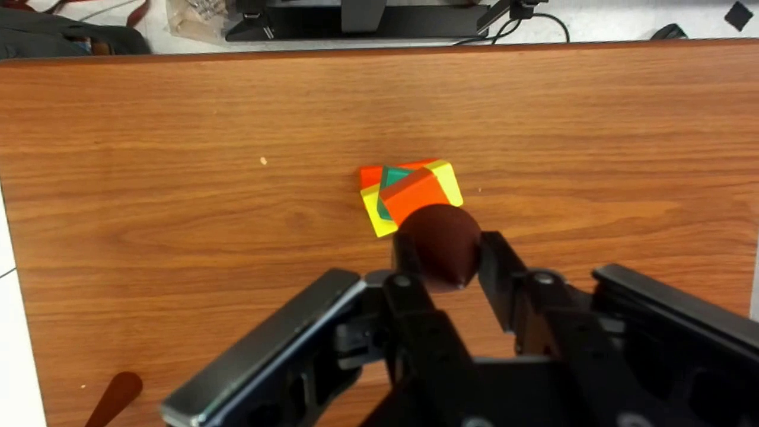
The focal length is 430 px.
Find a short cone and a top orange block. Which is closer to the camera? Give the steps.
Short cone: at (445, 234), depth: about 17.0 cm
Top orange block: at (414, 195), depth: about 21.8 cm
Depths: 17.0 < 21.8
Closer to the camera: short cone
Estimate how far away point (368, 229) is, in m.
0.334
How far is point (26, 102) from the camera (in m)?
0.302
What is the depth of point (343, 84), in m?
0.312
